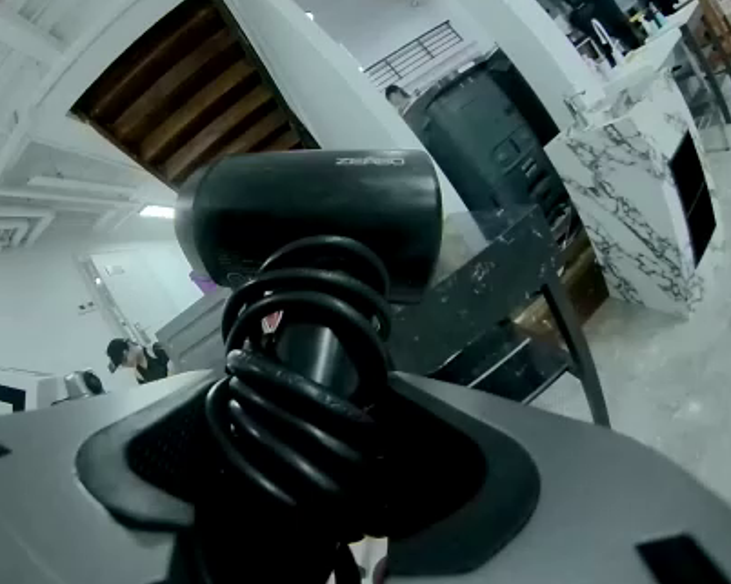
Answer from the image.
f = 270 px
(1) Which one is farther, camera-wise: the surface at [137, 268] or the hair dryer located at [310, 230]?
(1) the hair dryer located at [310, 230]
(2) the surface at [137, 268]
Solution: (2)
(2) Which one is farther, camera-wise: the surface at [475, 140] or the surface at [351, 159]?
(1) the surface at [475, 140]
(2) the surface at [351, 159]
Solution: (1)
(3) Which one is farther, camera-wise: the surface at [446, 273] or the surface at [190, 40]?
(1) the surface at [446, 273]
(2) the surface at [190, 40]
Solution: (2)
